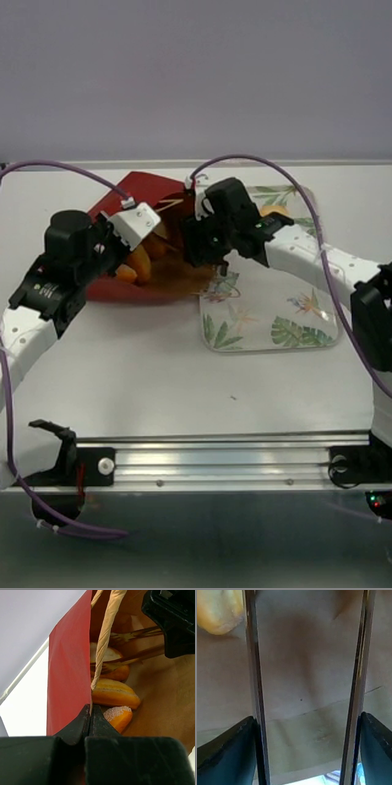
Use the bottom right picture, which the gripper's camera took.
Query: Which has the larger depth value, the spot at (391, 776) or the spot at (374, 682)?
Result: the spot at (374, 682)
Query: what's the real distance the spot at (287, 626) to the spot at (317, 607)
Result: 3.0 centimetres
Query: If I'm looking through this camera, how far away is the spot at (380, 734)?
Result: 11.0 centimetres
Query: At what distance from the camera does the spot at (349, 609) appear?
Result: 23.9 centimetres
Query: How far off is the spot at (391, 776) from the spot at (374, 682)?
Result: 16.0 centimetres
Query: Tell me how far into the scene the spot at (317, 607) sits, measured from the camera.
Result: 24.5 centimetres
Query: Estimate, in the real 3D scene, the distance from the spot at (349, 609) to the spot at (258, 684).
Result: 9.8 centimetres
Query: I'd like the distance from the camera to the spot at (258, 684).
Result: 25.9 centimetres
